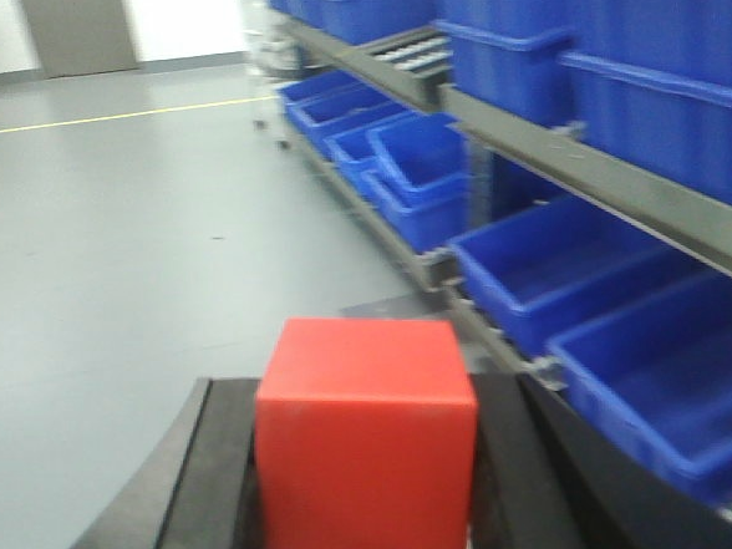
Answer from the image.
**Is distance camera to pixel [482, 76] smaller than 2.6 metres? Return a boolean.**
True

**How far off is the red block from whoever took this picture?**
The depth is 0.09 metres.

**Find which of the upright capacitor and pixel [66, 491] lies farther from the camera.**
I can't tell, because I don't see any upright capacitor.

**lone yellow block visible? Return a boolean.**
False

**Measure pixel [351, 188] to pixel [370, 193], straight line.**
Roughly 0.16 metres in a straight line.

